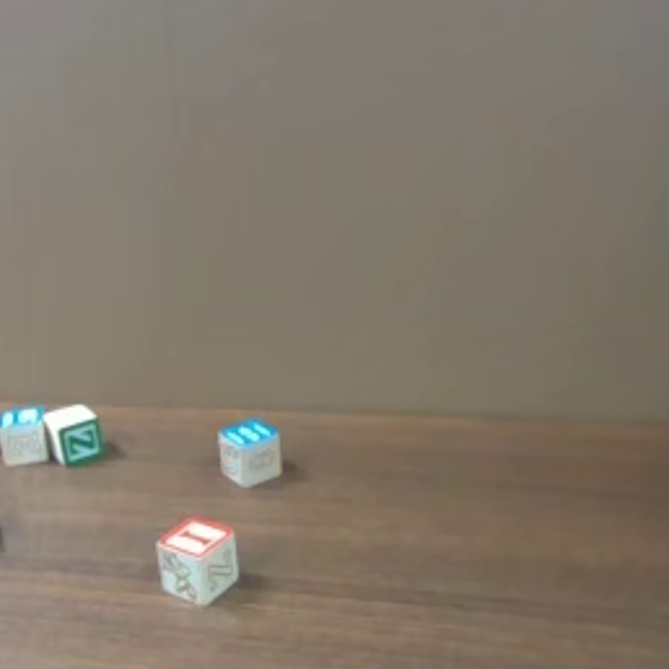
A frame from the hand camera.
Teleop here, how wide is the pale cube @ (x=198, y=545) so I can set the jaws? Tell me briefly.
Edge to edge, the pale cube @ (x=198, y=545) spans 39 millimeters.

Checking: how far is the pale cube @ (x=198, y=545) from my camera right now? Tell me briefly.
The depth of the pale cube @ (x=198, y=545) is 419 millimeters.

